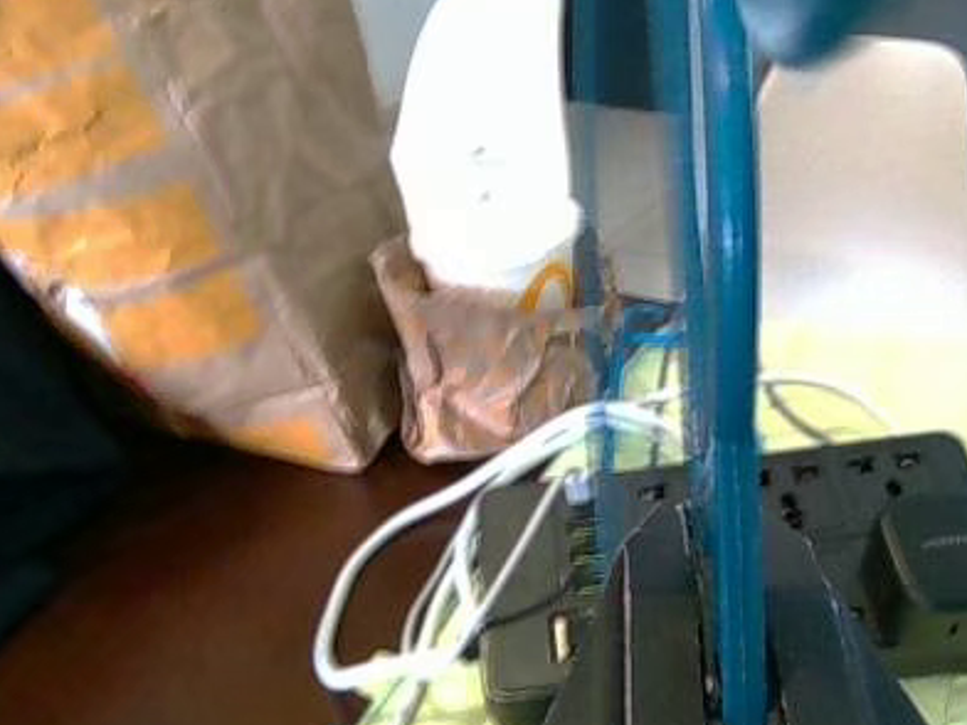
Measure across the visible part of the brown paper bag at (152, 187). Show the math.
Actual span ≈ 18.4 cm
Edges: (0, 252), (372, 94)
Apparent span = √((372 - 0)² + (252 - 94)²) = 404 px
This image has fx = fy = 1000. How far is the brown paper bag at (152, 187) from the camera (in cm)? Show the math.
Distance = focal length · actual span / apparent span = 1000 · 18.4 / 404 = 45.5 cm
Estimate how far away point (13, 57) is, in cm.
39.3
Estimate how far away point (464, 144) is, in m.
0.467
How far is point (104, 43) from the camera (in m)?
0.408
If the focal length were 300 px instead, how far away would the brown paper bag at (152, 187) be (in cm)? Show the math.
Distance = focal length · actual span / apparent span = 300 · 18.4 / 404 = 13.7 cm
